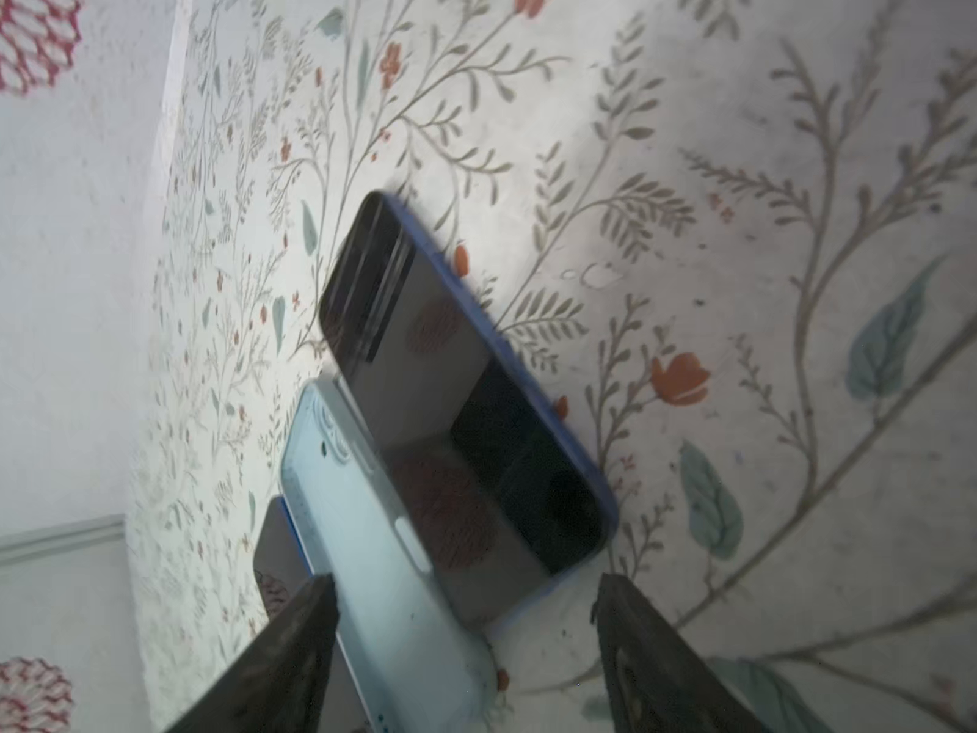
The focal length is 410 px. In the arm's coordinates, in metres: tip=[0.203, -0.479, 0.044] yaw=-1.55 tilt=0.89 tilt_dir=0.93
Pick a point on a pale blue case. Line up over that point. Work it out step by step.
Pale blue case: at (421, 665)
Going straight down, the gripper lands at: (538, 558)
Error right in the picture ≈ -0.059 m
Error up in the picture ≈ -0.057 m
Picture right, in the arm's axes = (cos(yaw), sin(yaw)) = (cos(-1.55), sin(-1.55)) = (0.021, -1.000)
Picture up, in the arm's axes = (-sin(yaw), cos(yaw)) = (1.000, 0.021)
Move = error right × picture right + error up × picture up = -0.059 × (0.021, -1.000) + (-0.057) × (1.000, 0.021) = (-0.058, 0.058) m
New position = tip + move = (0.203, -0.479) + (-0.058, 0.058) = (0.145, -0.421) m
Length of the move = √((-0.058)² + 0.058²) = 0.082 m
Lined up already (within 0.02 m)? 0.082 ≥ 0.02, so no
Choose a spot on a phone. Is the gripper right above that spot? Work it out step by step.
Phone: at (502, 490)
Going straight down, the gripper lands at: (538, 558)
Error right in the picture ≈ -0.013 m
Error up in the picture ≈ 0.015 m
Picture right, in the arm's axes = (cos(yaw), sin(yaw)) = (cos(-1.55), sin(-1.55)) = (0.021, -1.000)
Picture up, in the arm's axes = (-sin(yaw), cos(yaw)) = (1.000, 0.021)
Move = error right × picture right + error up × picture up = -0.013 × (0.021, -1.000) + 0.015 × (1.000, 0.021) = (0.015, 0.013) m
New position = tip + move = (0.203, -0.479) + (0.015, 0.013) = (0.218, -0.466) m
Length of the move = √(0.015² + 0.013²) = 0.01985 m
Lined up (within 0.02 m)? 0.01985 < 0.02, so yes
